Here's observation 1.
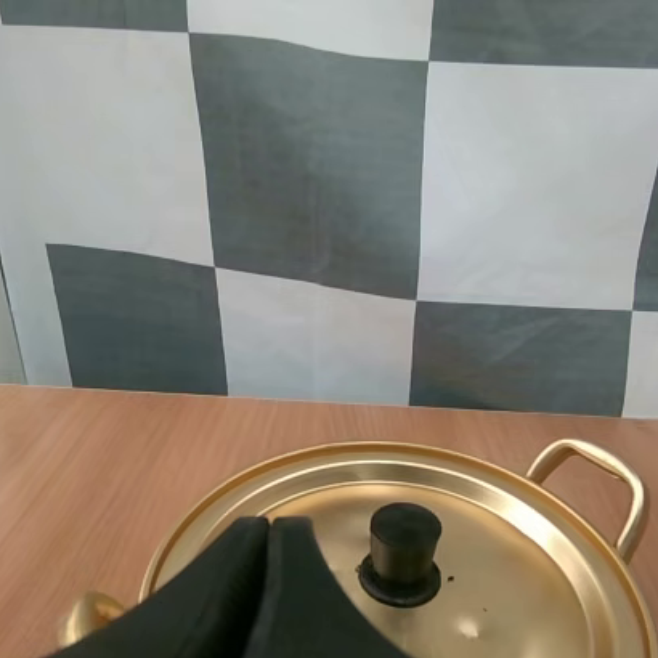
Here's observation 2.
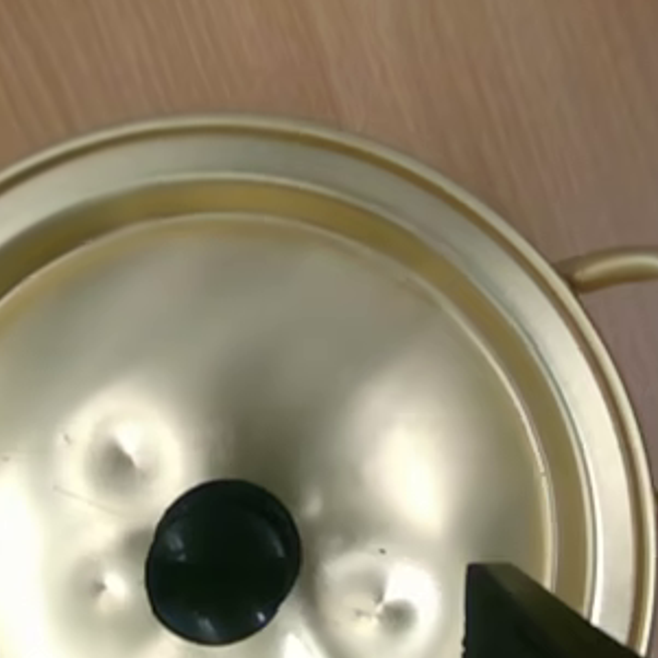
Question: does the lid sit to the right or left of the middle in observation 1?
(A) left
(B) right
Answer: B

